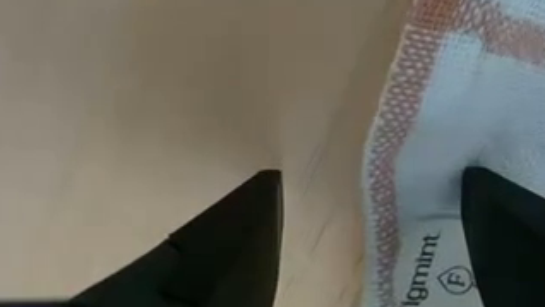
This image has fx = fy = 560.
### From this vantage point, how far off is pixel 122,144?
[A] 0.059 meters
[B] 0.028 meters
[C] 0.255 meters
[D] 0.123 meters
D

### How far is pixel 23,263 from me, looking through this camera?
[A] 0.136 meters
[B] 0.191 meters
A

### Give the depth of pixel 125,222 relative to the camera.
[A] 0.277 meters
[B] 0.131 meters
B

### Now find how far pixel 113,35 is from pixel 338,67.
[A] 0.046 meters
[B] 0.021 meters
A

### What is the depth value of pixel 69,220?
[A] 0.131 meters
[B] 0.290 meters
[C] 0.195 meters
A

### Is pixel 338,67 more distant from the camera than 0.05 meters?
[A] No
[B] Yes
B

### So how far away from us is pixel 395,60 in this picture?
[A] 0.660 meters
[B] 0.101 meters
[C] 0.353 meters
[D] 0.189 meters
B

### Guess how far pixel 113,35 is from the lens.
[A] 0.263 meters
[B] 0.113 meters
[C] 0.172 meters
B

